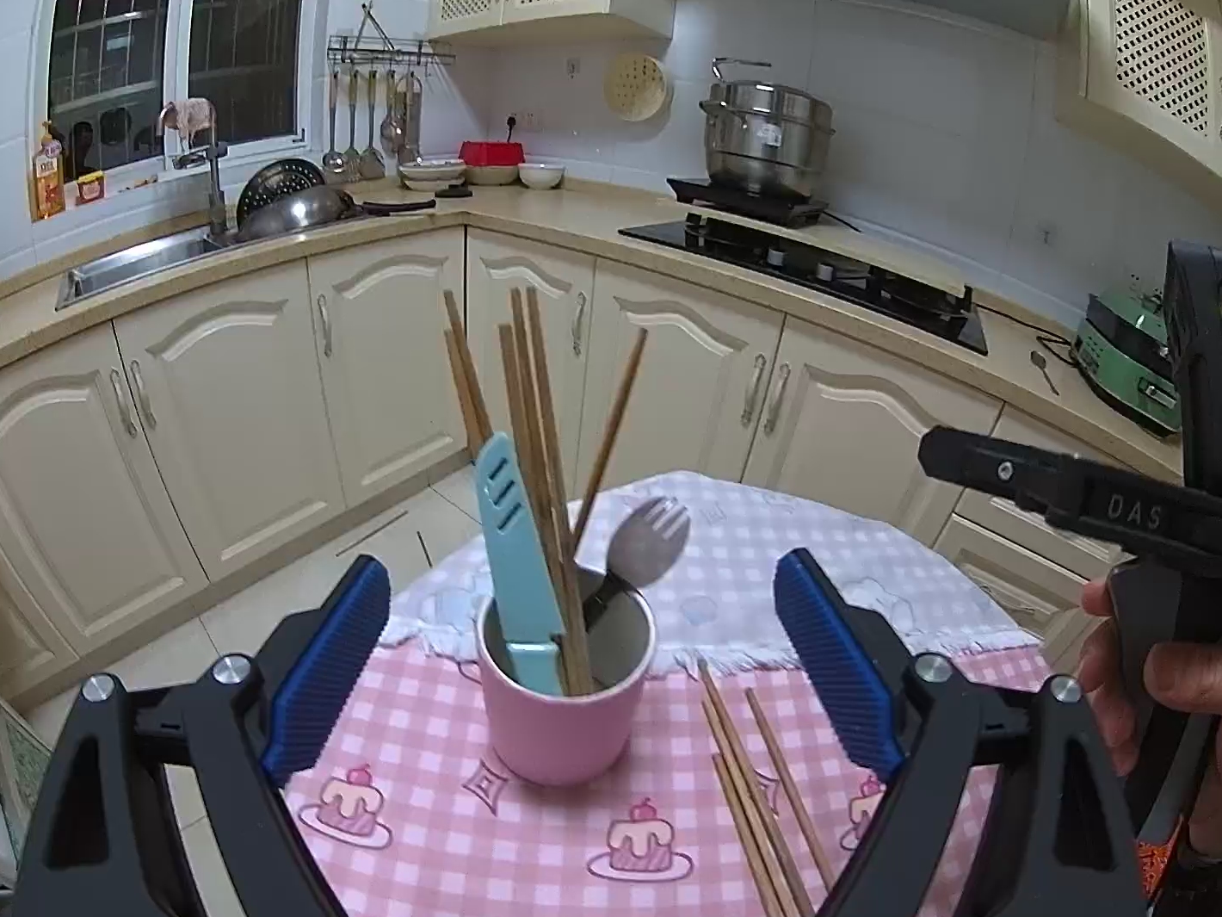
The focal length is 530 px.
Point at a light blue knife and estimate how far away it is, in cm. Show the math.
Pixel: (520, 554)
Edges: (490, 570), (546, 560)
Apparent size = √((546 − 490)² + (570 − 560)²) = 57 px
Physical size ≈ 2.6 cm
Depth = focal length × physical size / apparent size = 530 × 2.6 / 57 = 24.2 cm
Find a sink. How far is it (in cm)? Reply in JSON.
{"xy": [137, 262], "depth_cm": 85.0}
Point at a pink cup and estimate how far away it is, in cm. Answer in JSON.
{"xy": [567, 709], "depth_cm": 19.0}
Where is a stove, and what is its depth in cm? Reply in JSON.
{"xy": [799, 253], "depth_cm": 89.1}
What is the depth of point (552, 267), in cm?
112.0
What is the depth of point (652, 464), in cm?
114.7
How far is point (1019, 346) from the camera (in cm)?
77.5
